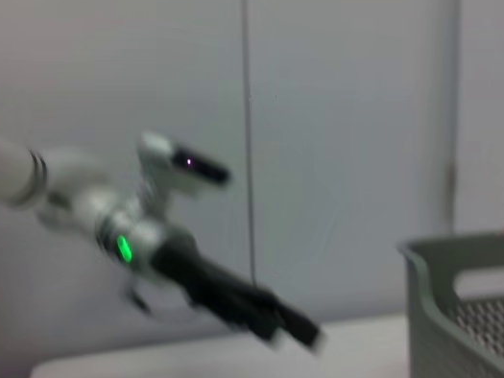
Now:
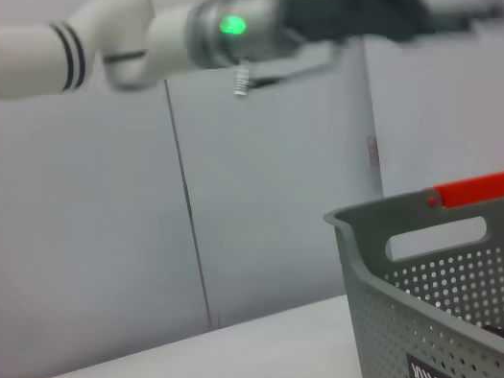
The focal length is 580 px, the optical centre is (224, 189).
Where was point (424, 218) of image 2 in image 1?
[502, 257]
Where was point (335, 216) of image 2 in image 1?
[409, 247]
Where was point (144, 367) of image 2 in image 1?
[191, 358]
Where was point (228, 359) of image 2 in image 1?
[274, 364]
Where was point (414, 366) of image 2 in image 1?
out of view
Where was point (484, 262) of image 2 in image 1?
out of view
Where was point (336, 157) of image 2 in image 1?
[412, 177]
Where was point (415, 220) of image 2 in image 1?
[491, 258]
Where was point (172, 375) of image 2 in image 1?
[217, 371]
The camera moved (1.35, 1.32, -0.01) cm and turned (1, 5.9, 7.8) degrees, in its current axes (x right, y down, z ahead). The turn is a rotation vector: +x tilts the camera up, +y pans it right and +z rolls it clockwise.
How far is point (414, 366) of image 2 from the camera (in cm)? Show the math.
Match in image 1: out of view, so can't triangulate
Depth by eye ≈ 41.4 cm
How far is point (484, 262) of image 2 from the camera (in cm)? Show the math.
Match in image 1: out of view, so can't triangulate
Depth by eye ≈ 59.1 cm
